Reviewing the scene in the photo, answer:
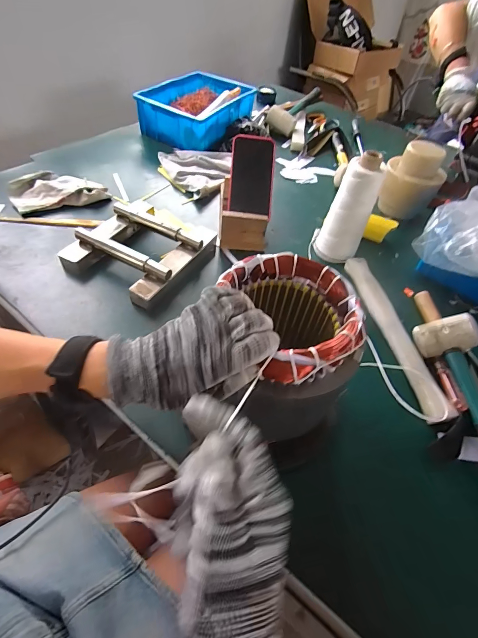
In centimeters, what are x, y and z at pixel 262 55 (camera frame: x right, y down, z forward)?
(10.7, -124.9, 169.4)

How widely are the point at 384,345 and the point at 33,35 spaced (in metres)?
1.212

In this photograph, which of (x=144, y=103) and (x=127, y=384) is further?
(x=144, y=103)

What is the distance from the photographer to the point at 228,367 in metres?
0.252

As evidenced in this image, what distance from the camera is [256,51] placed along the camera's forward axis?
63.50 inches

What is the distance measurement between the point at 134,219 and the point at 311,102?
2.600 ft

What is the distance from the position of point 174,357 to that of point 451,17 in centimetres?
122.9

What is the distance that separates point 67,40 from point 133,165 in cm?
56.8

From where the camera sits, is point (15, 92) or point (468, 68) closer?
point (468, 68)

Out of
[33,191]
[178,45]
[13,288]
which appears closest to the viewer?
[13,288]

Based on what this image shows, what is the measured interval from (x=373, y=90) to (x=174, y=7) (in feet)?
3.775

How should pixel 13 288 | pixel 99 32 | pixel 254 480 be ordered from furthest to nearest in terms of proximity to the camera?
1. pixel 99 32
2. pixel 13 288
3. pixel 254 480

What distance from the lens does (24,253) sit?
54.2 centimetres

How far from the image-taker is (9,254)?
0.538 metres

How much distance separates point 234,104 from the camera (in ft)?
2.909

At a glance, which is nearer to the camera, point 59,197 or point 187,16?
point 59,197

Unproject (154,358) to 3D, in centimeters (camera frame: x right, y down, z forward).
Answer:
(-6.8, 3.3, 26.3)

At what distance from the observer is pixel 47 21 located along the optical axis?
941 mm

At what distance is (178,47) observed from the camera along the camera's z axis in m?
1.146

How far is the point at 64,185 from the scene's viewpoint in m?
0.653

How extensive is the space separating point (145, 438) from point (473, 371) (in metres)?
0.461

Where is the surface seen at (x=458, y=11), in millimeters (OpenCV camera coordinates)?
(566, -793, 947)

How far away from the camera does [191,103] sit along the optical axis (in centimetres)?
87.9
